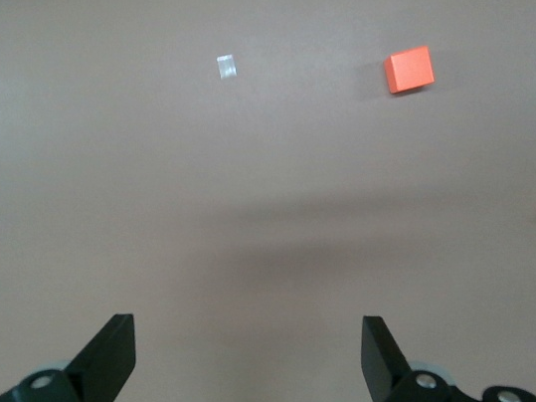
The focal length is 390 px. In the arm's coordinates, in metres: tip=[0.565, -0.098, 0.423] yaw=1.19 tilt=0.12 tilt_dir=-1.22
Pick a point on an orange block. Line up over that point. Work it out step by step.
Orange block: at (411, 69)
Going straight down, the gripper lands at: (293, 171)
Gap right in the picture ≈ 0.161 m
Gap up in the picture ≈ 0.142 m
Picture right, in the arm's axes = (cos(yaw), sin(yaw)) = (cos(1.19), sin(1.19)) = (0.372, 0.928)
Picture up, in the arm's axes = (-sin(yaw), cos(yaw)) = (-0.928, 0.372)
Move = gap right × picture right + gap up × picture up = 0.161 × (0.372, 0.928) + 0.142 × (-0.928, 0.372) = (-0.072, 0.202) m
Target = tip + move = (0.565, -0.098) + (-0.072, 0.202) = (0.493, 0.104) m
Distance to move = √((-0.072)² + 0.202²) = 0.214 m
Already lined up (within 0.02 m)? 0.214 ≥ 0.02, so no
